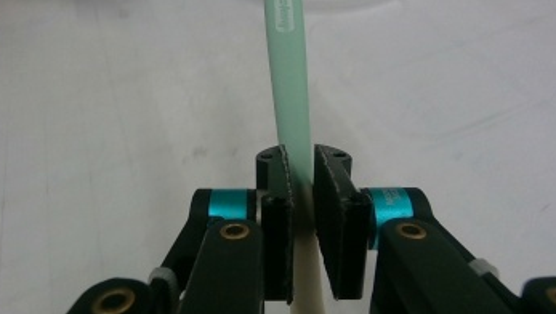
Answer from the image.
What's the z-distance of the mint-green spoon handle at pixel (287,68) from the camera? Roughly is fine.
Looking through the camera, the mint-green spoon handle at pixel (287,68) is about 11 centimeters away.

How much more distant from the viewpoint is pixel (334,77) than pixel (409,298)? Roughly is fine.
With pixel (409,298) set to zero depth, pixel (334,77) sits at 19 centimeters.

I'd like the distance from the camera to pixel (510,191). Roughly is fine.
The range from the camera to pixel (510,191) is 18 centimeters.

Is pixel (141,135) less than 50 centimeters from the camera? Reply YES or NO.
YES

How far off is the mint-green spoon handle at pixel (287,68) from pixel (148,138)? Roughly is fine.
The vector from pixel (148,138) to the mint-green spoon handle at pixel (287,68) has a length of 13 centimeters.

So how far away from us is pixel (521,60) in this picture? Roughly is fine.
From where the picture was taken, pixel (521,60) is about 25 centimeters away.

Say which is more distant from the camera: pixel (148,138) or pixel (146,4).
Comparing pixel (148,138) with pixel (146,4), the object at greater depth is pixel (146,4).

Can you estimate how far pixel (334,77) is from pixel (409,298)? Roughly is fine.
distance from pixel (409,298) to pixel (334,77) is roughly 20 centimeters

